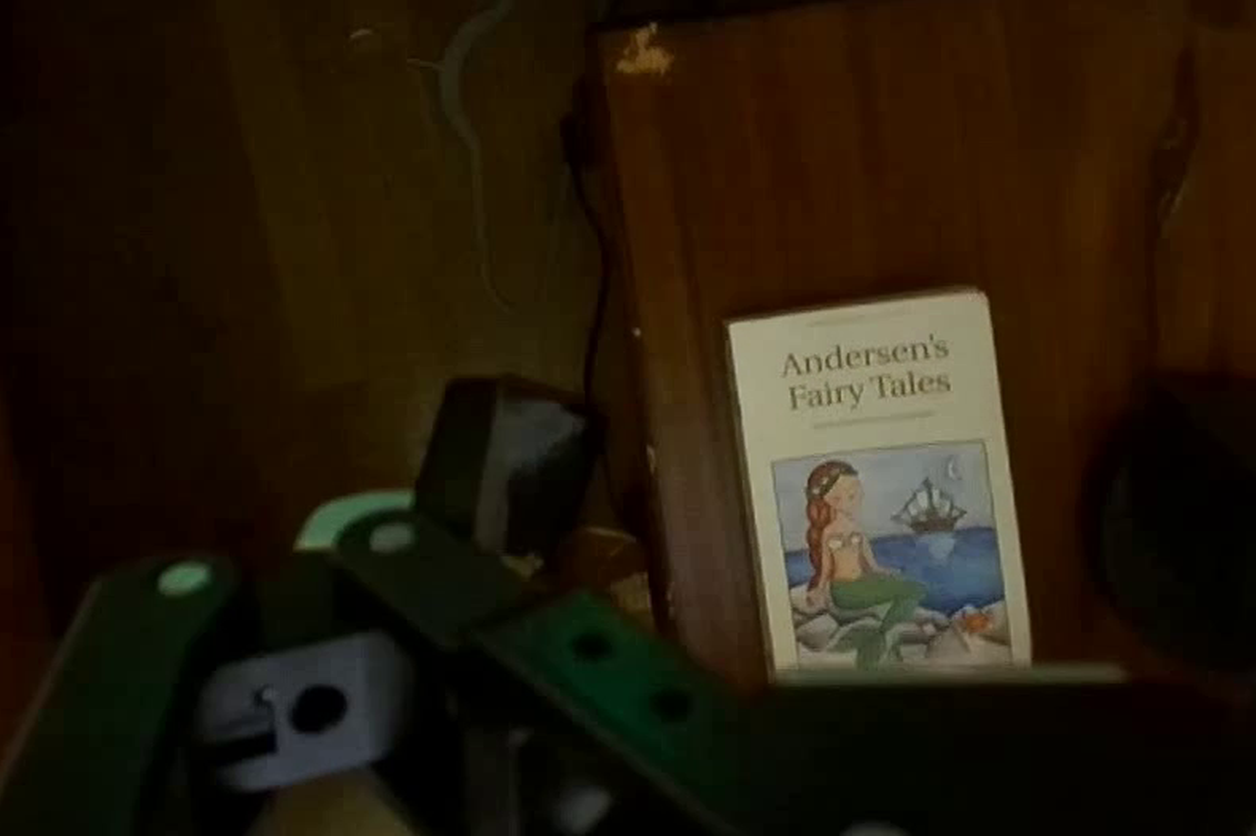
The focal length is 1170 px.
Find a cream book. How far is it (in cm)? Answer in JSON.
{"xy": [862, 377], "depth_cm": 57.4}
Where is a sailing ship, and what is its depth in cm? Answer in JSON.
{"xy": [934, 512], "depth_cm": 57.5}
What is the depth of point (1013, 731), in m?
0.090
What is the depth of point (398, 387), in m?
1.109
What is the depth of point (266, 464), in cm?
110.5
